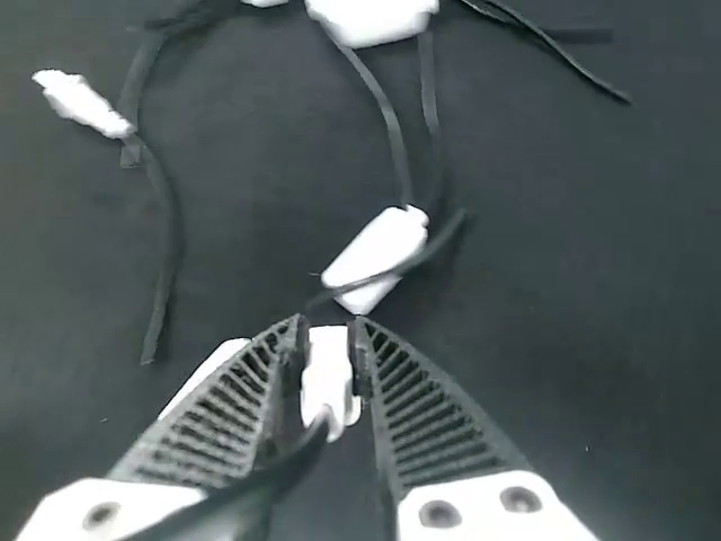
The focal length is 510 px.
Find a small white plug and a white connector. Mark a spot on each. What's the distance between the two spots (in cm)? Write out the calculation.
Small white plug: pixel (329, 371), depth: about 12.0 cm
White connector: pixel (71, 96), depth: about 27.0 cm
Difference in the image plane: about 18.2 cm
Depth difference = 27.0 - 12.0 = 15.0 cm
Straight-line distance = sqrt(difference in the image plane^2 + depth difference^2) = sqrt(18.2^2 + 15.0^2) = 23.6 cm
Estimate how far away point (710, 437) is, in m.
0.234
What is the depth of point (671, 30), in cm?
28.9
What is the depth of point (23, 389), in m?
0.248
